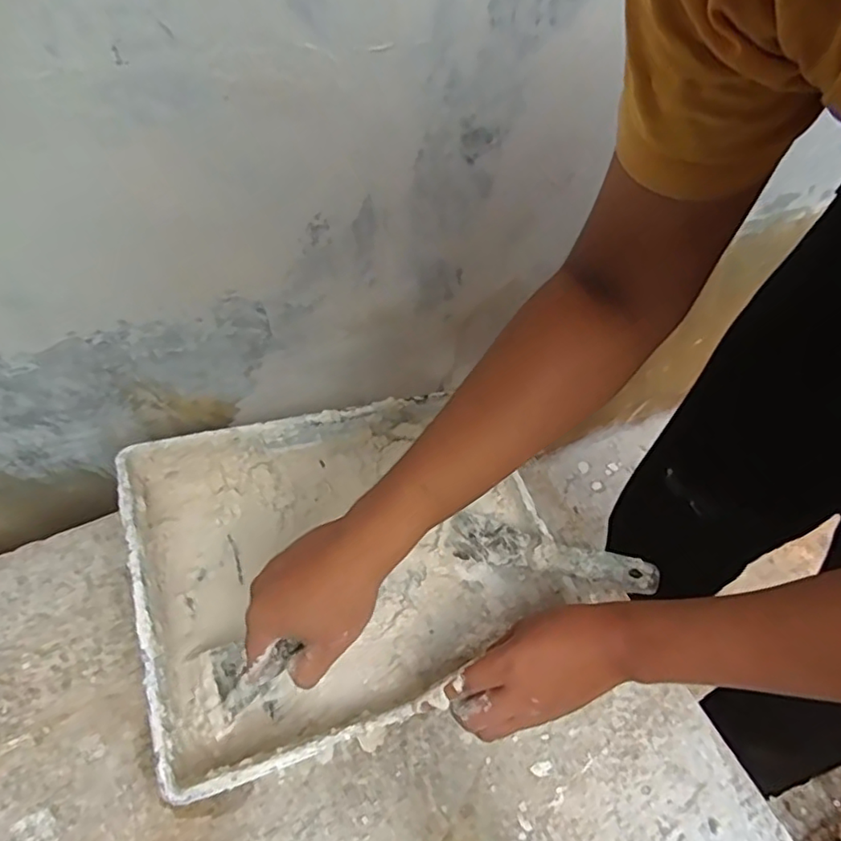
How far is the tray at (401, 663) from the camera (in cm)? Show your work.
Opposite edges: (143, 663), (572, 588)
Physical size ~ 38.3 cm
Size in the image = sqrt((572 - 143)**2 + (663 - 588)**2) = 436 px
Focal length ~ 610 px
Depth = focal length * physical size / size in the image = 610 * 38.3 / 436 = 53.6 cm
